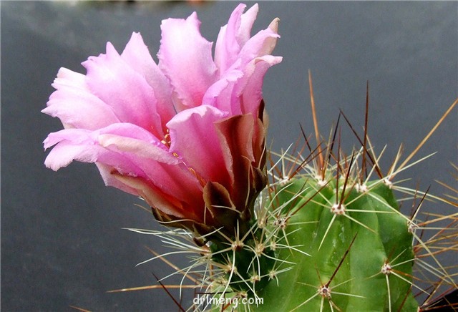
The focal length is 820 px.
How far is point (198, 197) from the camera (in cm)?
20.7
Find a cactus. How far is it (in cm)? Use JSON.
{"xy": [320, 242], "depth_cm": 22.8}
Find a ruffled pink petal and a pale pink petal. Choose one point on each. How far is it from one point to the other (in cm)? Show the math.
Ruffled pink petal: pixel (124, 157), depth ≈ 19.8 cm
Pale pink petal: pixel (186, 59), depth ≈ 20.1 cm
Difference in the image plane ≈ 2.8 cm
Depth difference = 20.1 - 19.8 = 0.3 cm
Distance = √(difference in the image plane² + depth difference²) = √(2.8² + 0.3²) = 2.8 cm
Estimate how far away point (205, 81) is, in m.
0.203
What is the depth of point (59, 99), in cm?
20.1
